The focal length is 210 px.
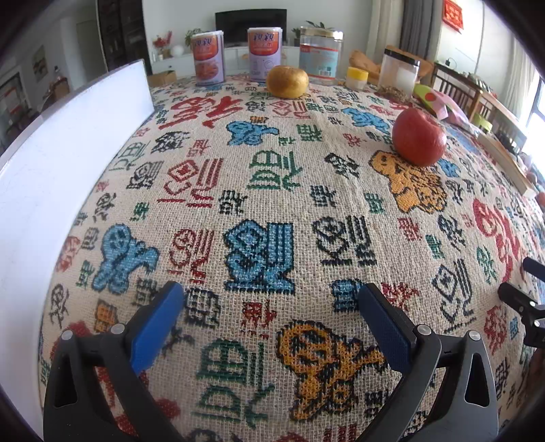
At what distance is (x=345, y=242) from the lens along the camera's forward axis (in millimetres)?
129

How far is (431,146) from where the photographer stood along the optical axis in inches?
5.98

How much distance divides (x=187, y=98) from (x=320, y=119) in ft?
0.75

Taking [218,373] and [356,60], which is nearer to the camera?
[218,373]

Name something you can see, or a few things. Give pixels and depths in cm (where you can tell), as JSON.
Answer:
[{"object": "red apple", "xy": [419, 138], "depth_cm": 15.5}, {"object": "white tray wall", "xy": [68, 143]}, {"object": "small yellow-lidded jar", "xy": [357, 77], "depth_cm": 32.0}, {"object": "yellow-orange fruit", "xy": [287, 82], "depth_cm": 24.6}, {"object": "glass jar", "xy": [320, 54]}, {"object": "plastic container", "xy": [399, 73], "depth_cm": 28.6}]

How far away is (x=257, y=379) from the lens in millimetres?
82

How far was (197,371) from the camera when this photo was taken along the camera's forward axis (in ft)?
0.27

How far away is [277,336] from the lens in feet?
0.31

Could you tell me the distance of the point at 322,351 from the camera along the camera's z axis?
0.09 m

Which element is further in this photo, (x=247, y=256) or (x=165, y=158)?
(x=165, y=158)

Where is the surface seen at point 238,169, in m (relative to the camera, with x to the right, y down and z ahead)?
(-0.026, -0.046, 0.171)

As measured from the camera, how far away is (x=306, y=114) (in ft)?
0.79

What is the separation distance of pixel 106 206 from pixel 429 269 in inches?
10.47

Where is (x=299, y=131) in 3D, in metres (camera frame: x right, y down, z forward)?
(0.033, -0.103, 0.213)

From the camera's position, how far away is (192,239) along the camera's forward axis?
13.0 cm

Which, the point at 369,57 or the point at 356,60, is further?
the point at 369,57

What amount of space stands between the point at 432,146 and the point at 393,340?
188 millimetres

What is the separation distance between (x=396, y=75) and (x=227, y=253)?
0.47m
